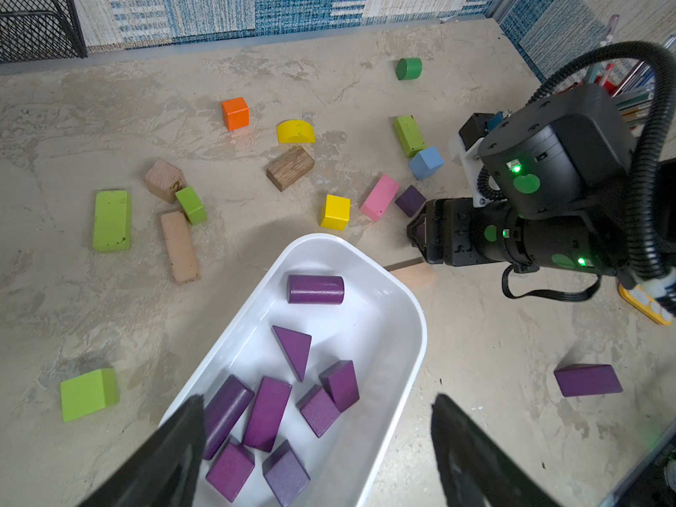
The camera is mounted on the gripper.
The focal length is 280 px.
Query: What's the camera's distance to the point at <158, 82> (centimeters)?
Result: ~35 cm
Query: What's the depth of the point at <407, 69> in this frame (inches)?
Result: ~18 in
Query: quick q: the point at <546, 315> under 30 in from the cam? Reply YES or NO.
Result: YES
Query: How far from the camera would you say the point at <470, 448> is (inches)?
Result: ~3 in
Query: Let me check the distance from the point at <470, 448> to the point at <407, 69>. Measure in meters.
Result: ~0.51 m
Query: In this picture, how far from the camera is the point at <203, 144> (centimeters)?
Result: ~34 cm
